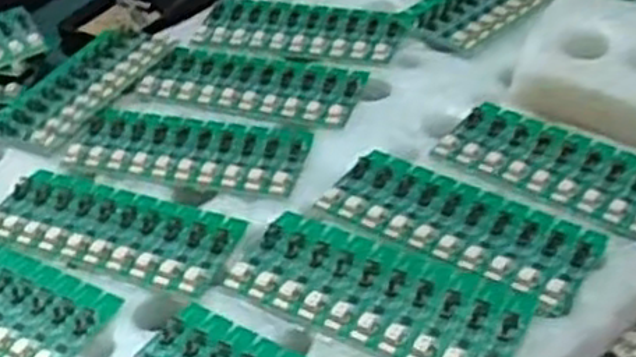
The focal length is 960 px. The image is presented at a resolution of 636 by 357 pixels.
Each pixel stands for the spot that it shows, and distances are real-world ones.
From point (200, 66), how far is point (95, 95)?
7.1 centimetres

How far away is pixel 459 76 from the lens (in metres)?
0.612

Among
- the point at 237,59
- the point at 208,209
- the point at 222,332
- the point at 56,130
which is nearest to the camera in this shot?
the point at 222,332

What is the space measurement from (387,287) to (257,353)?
2.84 inches

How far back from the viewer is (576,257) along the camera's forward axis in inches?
18.86

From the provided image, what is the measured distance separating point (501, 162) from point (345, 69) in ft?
0.431

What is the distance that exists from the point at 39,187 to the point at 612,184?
0.313 m

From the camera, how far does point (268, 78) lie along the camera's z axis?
0.614 meters

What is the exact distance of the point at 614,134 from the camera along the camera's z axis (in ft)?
1.798

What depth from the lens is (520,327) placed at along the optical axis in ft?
1.449

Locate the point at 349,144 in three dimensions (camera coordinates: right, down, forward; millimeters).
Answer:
(18, -20, 559)

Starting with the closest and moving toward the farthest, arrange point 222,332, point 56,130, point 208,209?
point 222,332, point 208,209, point 56,130

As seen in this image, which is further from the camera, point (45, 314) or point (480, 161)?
point (480, 161)

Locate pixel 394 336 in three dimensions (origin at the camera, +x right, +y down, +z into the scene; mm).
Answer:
(34, 72, 439)

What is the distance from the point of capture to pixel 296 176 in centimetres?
53.7

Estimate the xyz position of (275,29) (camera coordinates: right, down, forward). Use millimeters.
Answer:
(-29, -101, 658)

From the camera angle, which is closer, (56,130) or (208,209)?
(208,209)

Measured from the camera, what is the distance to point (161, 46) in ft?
2.121

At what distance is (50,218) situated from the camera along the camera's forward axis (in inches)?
20.25

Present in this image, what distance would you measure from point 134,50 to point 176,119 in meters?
0.082

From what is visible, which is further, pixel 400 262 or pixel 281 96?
pixel 281 96

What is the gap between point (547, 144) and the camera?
546mm

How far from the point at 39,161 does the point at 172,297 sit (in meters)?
0.148
